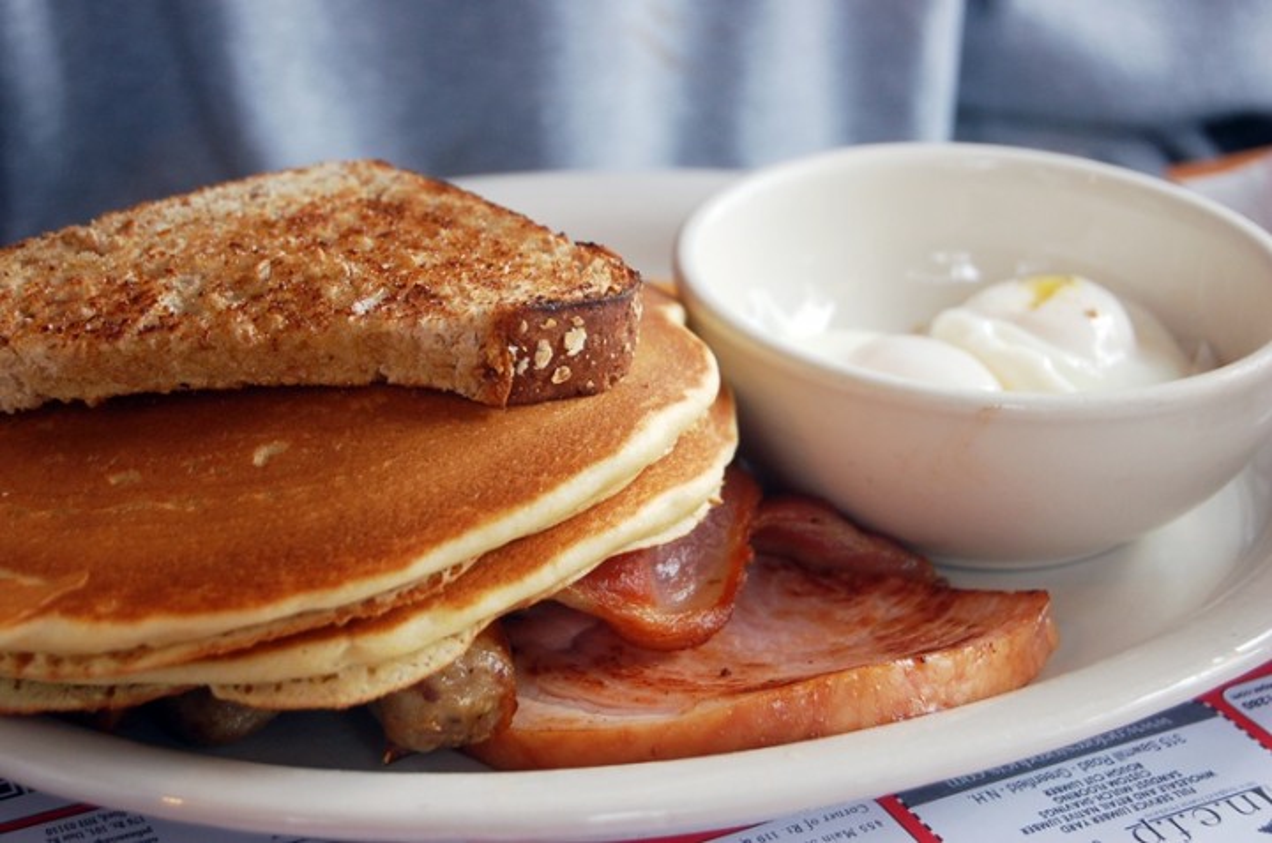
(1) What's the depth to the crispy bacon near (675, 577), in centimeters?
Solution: The crispy bacon near (675, 577) lies at roughly 33.8 centimeters from the camera.
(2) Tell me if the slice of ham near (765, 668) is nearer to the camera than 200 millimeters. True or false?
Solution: False.
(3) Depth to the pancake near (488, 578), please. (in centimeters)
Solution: In camera coordinates, the pancake near (488, 578) has a depth of 29.9 centimeters.
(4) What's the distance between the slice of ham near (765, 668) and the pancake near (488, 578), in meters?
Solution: The segment joining the slice of ham near (765, 668) and the pancake near (488, 578) has a length of 0.055 meters.
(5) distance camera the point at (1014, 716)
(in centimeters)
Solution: The estimated depth of the point at (1014, 716) from the camera is 29.8 centimeters.
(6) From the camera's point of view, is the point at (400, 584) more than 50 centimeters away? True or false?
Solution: False.
